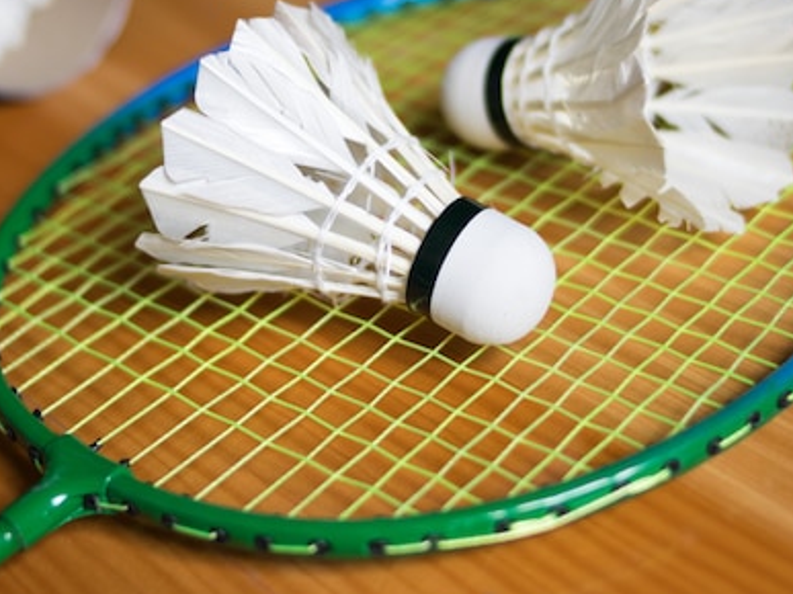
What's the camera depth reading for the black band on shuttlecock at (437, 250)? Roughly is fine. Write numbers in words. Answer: Forty-six centimetres
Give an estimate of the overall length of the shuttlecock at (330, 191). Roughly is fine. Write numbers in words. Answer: Nine centimetres
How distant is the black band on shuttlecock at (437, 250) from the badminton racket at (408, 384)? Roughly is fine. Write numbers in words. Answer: Three centimetres
